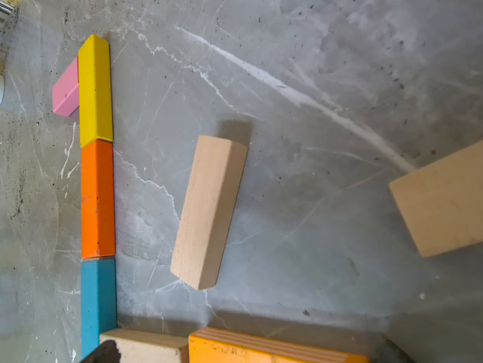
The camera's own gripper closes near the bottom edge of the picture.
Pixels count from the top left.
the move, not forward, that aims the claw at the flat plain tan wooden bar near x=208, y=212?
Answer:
Left by 18 millimetres, up by 25 millimetres
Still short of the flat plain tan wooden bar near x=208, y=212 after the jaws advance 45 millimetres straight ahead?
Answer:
Yes
